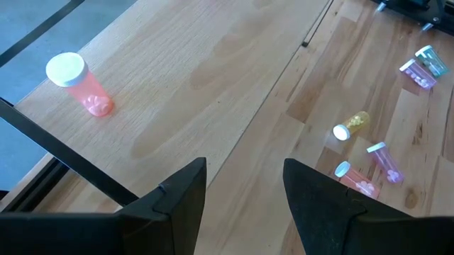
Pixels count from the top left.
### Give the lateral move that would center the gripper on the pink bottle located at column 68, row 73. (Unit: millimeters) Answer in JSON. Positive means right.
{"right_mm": -125}

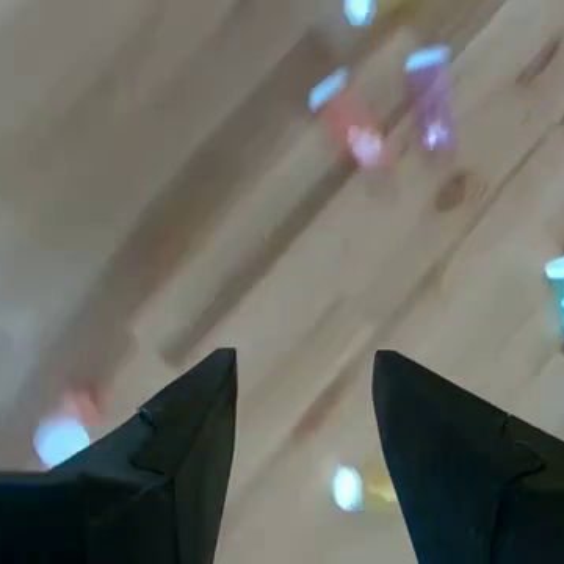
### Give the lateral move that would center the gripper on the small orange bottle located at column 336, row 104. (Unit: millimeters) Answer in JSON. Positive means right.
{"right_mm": 35}

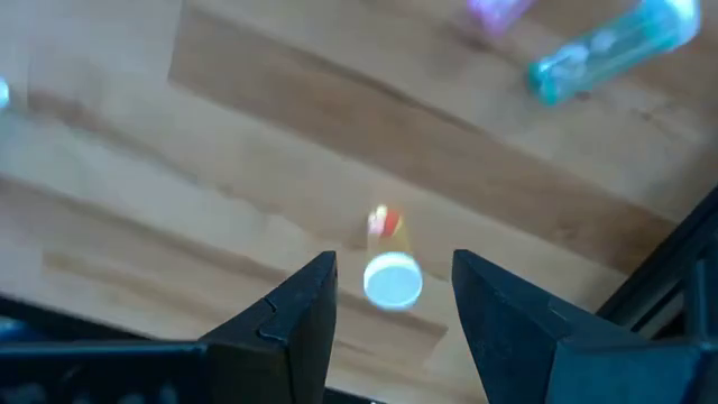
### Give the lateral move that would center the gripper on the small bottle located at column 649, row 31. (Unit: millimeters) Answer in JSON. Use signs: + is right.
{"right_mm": 119}

